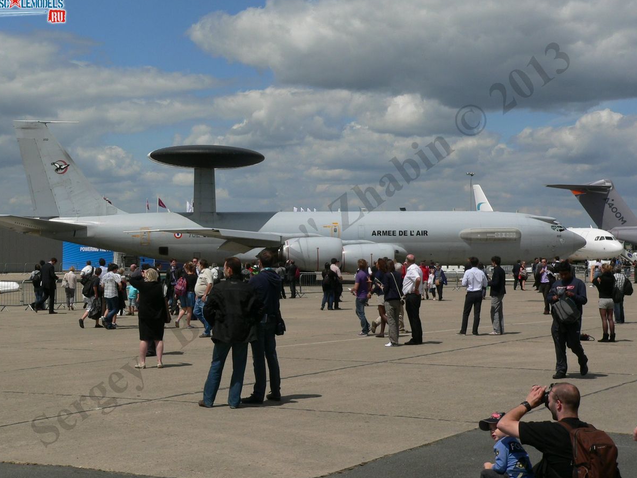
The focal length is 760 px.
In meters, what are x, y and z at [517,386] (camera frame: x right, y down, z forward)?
(2.64, 1.96, 10.18)

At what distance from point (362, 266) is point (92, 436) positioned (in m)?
12.0

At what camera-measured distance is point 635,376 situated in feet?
36.5

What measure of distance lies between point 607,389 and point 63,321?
16.0m

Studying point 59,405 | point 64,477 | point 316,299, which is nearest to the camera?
point 64,477

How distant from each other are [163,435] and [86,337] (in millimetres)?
10444

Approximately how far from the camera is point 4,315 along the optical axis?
23598 mm

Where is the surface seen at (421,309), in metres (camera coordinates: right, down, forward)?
(3.50, 2.39, 25.83)

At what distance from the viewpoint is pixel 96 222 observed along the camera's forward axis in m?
40.6

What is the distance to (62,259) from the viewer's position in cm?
7592

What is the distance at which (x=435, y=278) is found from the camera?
1325 inches

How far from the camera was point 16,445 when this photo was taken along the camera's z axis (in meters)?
7.13

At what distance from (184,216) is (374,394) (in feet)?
109

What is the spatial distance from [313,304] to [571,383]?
18.4 m

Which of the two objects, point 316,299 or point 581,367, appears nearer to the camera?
point 581,367

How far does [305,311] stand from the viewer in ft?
82.5

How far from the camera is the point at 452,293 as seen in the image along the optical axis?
122ft

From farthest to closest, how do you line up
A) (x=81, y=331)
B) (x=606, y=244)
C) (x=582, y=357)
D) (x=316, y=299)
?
1. (x=606, y=244)
2. (x=316, y=299)
3. (x=81, y=331)
4. (x=582, y=357)

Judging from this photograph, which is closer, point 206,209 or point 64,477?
point 64,477

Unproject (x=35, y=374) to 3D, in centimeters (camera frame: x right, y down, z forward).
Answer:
(-433, 206, 1162)

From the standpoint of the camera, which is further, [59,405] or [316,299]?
[316,299]

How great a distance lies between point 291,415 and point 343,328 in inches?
424

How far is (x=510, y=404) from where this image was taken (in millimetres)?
8943
